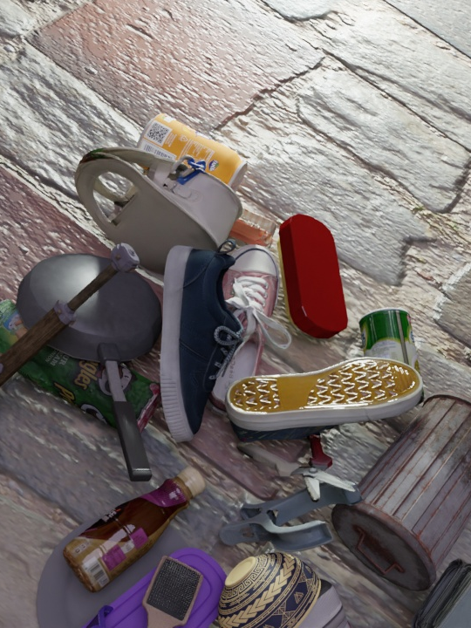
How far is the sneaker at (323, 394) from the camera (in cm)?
93.8
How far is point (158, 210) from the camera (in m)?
0.941
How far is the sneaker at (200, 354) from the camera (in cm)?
91.7
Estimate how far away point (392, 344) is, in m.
0.987
